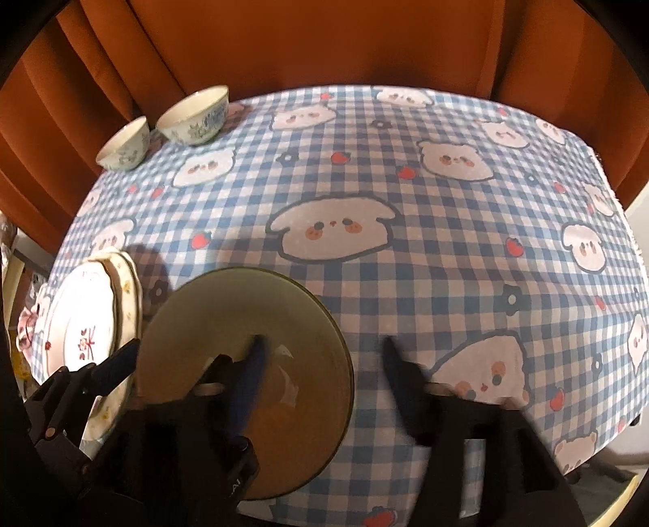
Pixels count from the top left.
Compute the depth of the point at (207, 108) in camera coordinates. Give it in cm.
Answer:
25.3 cm.
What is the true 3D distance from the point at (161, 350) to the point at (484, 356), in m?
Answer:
0.232 m.
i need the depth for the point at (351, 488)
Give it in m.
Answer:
0.134 m.
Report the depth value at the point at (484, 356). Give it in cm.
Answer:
16.3 cm.
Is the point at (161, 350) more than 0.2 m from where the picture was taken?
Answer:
No.
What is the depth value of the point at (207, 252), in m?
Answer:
0.231 m.
